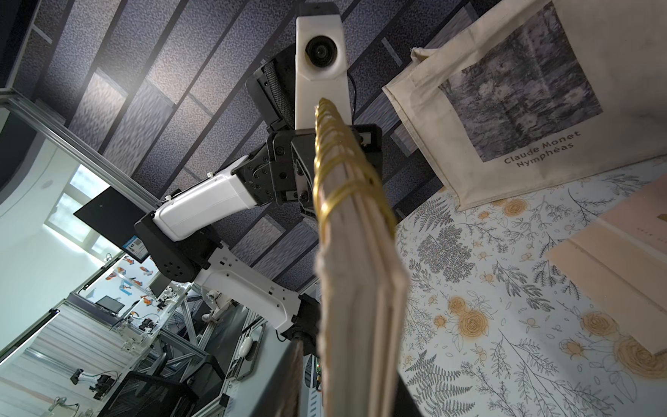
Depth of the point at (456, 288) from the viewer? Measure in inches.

Roughly 18 in

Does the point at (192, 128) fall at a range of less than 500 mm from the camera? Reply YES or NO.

NO

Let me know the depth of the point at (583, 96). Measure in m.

Roughly 0.37 m

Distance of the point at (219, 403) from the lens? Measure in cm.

Roughly 78 cm

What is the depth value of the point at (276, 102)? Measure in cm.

Roughly 27 cm

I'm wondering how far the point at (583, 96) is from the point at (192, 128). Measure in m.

Roughly 0.79 m

